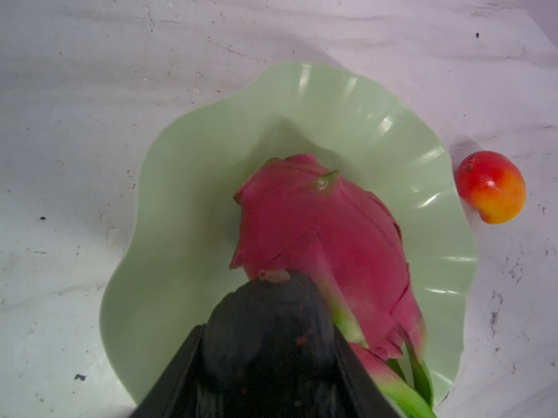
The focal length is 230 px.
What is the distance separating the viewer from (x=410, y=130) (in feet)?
0.52

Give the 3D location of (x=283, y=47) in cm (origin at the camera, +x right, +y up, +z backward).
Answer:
(0.3, 12.2, -18.9)

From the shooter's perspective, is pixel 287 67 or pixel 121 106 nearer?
pixel 287 67

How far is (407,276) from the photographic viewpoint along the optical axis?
4.61 inches

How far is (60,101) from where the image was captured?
0.429 ft

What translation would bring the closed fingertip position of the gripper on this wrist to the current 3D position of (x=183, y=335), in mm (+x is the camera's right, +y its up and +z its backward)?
(-44, -13, -28)

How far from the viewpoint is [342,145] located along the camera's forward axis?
0.17 meters

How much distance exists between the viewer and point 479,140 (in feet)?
0.95

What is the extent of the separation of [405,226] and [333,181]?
110 millimetres

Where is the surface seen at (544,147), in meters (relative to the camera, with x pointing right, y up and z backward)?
(0.367, 0.080, -0.348)

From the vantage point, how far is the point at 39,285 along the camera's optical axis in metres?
0.13

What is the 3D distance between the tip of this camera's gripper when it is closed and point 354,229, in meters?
0.06

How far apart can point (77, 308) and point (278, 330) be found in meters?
0.14

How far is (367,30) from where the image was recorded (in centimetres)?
22.4

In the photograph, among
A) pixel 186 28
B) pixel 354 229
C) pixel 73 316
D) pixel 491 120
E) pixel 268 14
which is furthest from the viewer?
pixel 491 120

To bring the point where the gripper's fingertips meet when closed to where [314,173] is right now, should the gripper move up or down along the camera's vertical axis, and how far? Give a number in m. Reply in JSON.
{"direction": "up", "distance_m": 0.066}

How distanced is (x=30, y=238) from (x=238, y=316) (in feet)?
0.47

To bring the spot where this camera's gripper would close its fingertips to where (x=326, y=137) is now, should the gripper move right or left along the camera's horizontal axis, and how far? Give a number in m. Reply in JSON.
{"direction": "right", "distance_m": 0.037}

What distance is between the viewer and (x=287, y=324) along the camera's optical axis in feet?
0.22

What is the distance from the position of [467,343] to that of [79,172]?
39.6cm

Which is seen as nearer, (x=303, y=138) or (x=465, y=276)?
(x=303, y=138)

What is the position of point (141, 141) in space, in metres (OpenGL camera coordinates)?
(-0.090, 0.041, -0.148)

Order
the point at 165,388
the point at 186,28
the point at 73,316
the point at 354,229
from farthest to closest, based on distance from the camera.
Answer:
the point at 186,28
the point at 73,316
the point at 354,229
the point at 165,388

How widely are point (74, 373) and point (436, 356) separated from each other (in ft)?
0.76

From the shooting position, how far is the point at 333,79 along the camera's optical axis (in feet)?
0.44

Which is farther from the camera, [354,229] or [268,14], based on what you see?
[268,14]

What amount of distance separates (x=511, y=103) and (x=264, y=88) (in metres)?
0.37
